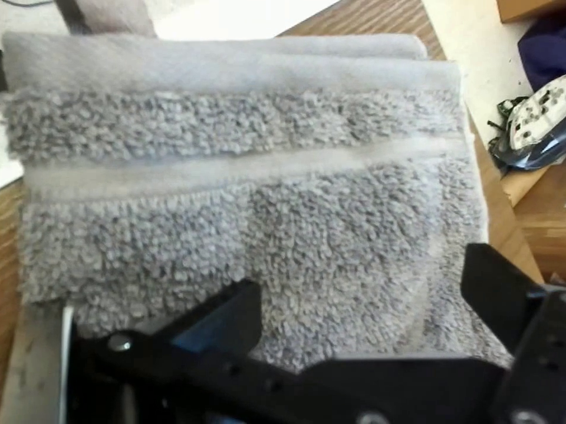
> Which lies at the greater depth: the surface at (564,396) or the surface at (335,228)?
the surface at (335,228)
> How far does the surface at (189,256) lie from the point of view of this shot in mm?
124mm
> Next: the surface at (339,247) or the surface at (548,98), which is closer to the camera?
the surface at (339,247)
> If you measured straight from the surface at (564,396) to the surface at (548,98) with a ruler, what would you get in mm?
1315mm
> Depth to the surface at (365,278), please. Measure in mm.
153mm
> The surface at (322,214) is how far from the camera in mm?
144mm
> dist the surface at (339,247) to the surface at (189,256) in mm?
51mm
> If I drew a straight line from the surface at (335,228) to the surface at (322,214), how long would it be in mm?
7mm
